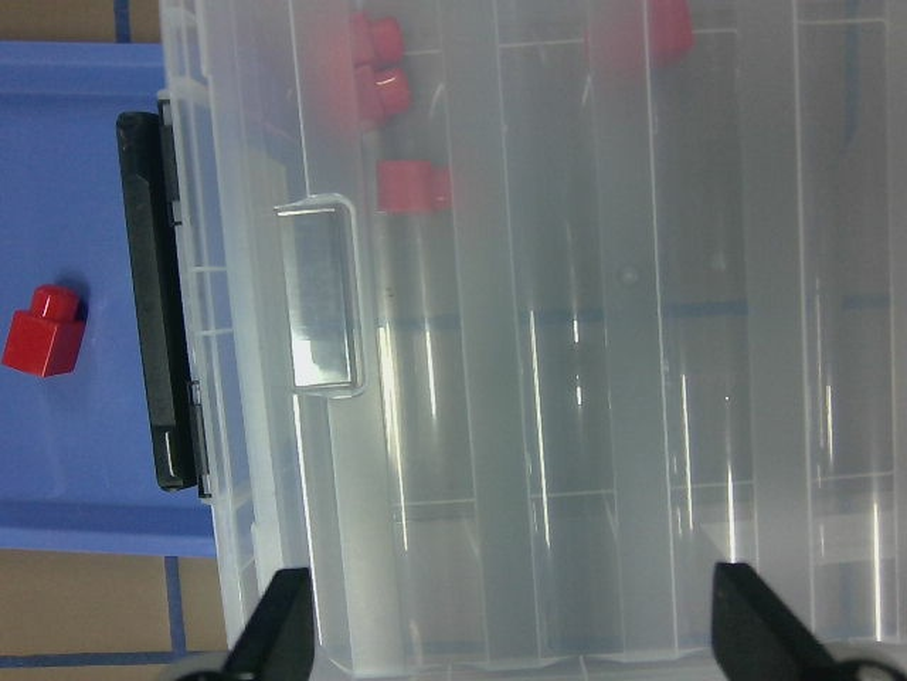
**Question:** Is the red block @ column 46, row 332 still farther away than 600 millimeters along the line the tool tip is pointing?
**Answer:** no

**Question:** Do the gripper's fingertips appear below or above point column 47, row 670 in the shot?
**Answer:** above

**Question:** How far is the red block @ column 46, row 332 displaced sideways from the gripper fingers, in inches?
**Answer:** 11 inches left

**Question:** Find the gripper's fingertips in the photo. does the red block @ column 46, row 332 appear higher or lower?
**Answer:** higher

